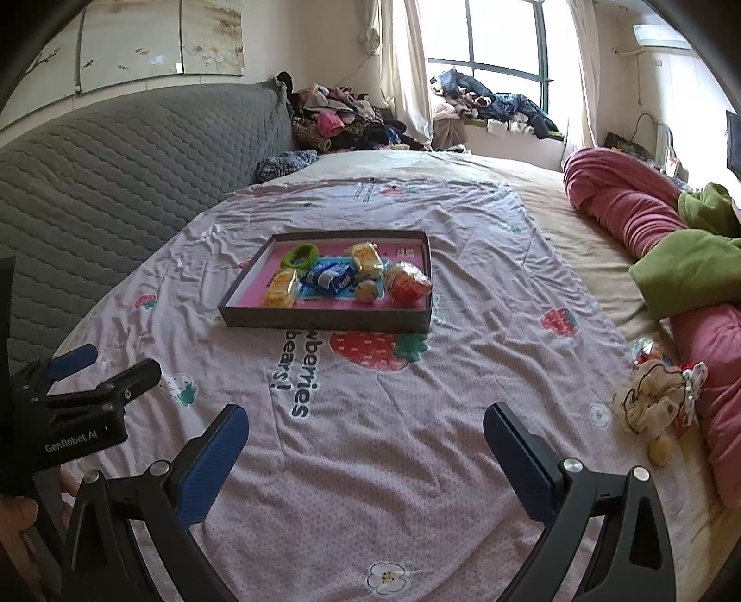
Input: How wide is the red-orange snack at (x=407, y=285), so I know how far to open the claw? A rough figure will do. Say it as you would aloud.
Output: five centimetres
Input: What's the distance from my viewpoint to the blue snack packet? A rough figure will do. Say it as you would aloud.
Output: forty-one centimetres
